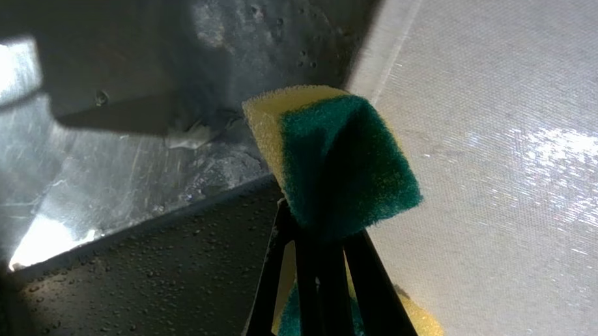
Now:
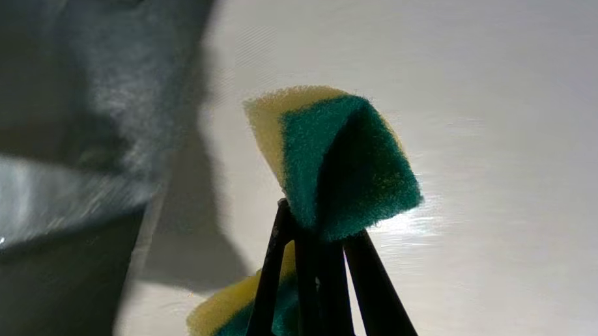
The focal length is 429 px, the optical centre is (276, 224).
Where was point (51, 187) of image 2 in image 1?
[157, 166]
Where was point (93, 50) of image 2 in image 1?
[204, 5]
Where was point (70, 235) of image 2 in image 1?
[176, 219]
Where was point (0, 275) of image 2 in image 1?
[108, 267]
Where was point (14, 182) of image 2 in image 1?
[120, 163]
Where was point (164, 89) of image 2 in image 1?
[280, 48]
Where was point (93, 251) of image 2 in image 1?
[201, 241]
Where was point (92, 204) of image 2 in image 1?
[198, 184]
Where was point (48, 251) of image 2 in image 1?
[155, 238]
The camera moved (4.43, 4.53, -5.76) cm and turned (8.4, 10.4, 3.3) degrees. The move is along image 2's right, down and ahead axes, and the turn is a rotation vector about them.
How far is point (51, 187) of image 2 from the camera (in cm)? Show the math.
Match in image 1: (157, 166)
Lens distortion: small
Without the rotation = (157, 166) rotated by (-8.4, -10.4, -3.3) degrees = (67, 237)
Parallax in y = 237 − 187 = 50 px
Pixels from centre = 237 − 224 = 13 px
Depth = (focal length × move down − pixels from centre × move ahead) / parallax = (429 × 4.53 − 13 × (-5.76)) / 50 = (1943.37 − (-74.88)) / 50 = 2018.25 / 50 = 40.4 cm
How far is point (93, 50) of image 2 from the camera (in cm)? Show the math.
Match in image 1: (204, 5)
Lens distortion: small
Without the rotation = (204, 5) rotated by (-8.4, -10.4, -3.3) degrees = (117, 77)
Parallax in y = 77 − 50 = 27 px
Pixels from centre = 77 − 224 = -147 px
Depth = (focal length × move down − pixels from centre × move ahead) / parallax = (429 × 4.53 − (-147) × (-5.76)) / 27 = (1943.37 − 846.72) / 27 = 1096.65 / 27 = 40.6 cm
